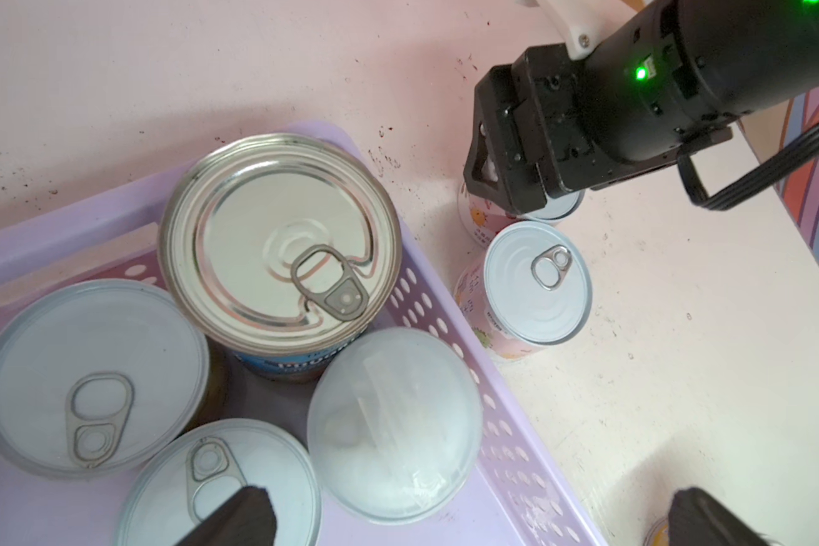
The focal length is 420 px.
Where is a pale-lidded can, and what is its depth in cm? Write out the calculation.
Location: (282, 227)
Edges: (197, 163), (364, 330)
Size in the image = sqrt((364 - 197)^2 + (330 - 163)^2) = 236 px
True size ≈ 8.6 cm
Depth = focal length * true size / size in the image = 420 * 8.6 / 236 = 15.3 cm
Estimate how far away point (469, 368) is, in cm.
19.7
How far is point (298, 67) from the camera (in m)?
0.309
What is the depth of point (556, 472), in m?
0.199
